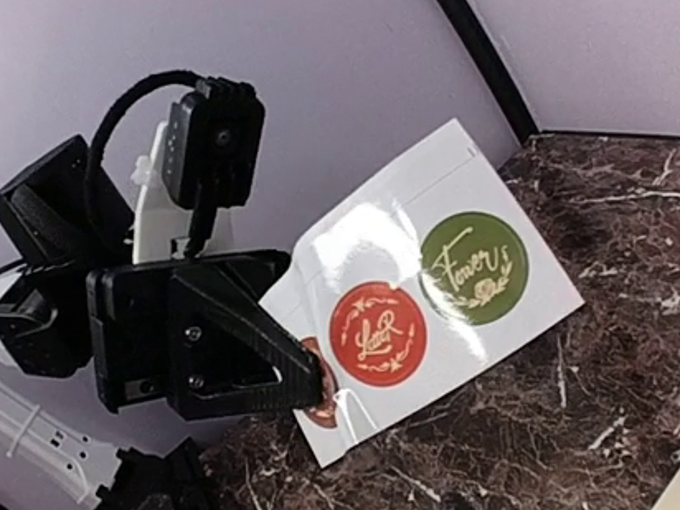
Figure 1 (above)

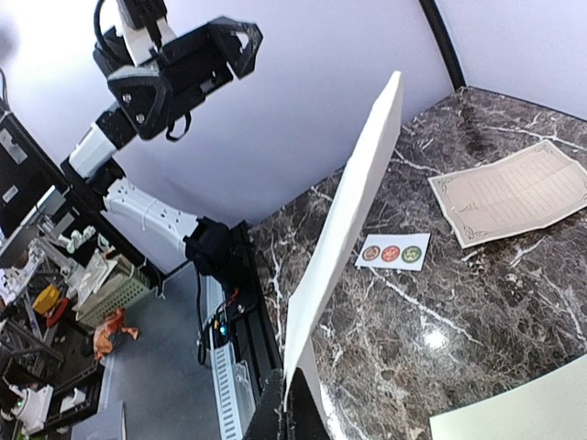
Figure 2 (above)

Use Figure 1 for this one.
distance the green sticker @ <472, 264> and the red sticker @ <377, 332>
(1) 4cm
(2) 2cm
(1) 4cm
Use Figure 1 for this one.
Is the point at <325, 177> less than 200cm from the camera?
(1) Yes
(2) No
(1) Yes
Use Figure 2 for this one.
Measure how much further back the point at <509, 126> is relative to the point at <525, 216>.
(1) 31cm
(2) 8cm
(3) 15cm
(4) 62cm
(3) 15cm
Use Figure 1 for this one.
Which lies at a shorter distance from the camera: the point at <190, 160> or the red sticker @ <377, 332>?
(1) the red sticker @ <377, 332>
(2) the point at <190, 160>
(1) the red sticker @ <377, 332>
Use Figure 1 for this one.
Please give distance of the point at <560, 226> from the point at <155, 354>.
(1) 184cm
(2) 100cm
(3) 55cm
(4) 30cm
(3) 55cm
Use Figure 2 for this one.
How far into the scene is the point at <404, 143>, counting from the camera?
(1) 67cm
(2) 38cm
(1) 67cm
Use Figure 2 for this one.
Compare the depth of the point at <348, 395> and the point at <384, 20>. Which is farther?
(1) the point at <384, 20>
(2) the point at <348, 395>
(1) the point at <384, 20>
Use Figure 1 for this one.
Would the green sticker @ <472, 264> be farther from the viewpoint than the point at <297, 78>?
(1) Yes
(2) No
(2) No
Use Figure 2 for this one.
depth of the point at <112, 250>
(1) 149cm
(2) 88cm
(2) 88cm
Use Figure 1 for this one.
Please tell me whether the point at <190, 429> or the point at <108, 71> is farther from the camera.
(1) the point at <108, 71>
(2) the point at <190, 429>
(2) the point at <190, 429>
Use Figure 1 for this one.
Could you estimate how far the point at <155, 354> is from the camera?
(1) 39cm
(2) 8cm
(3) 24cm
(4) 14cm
(3) 24cm
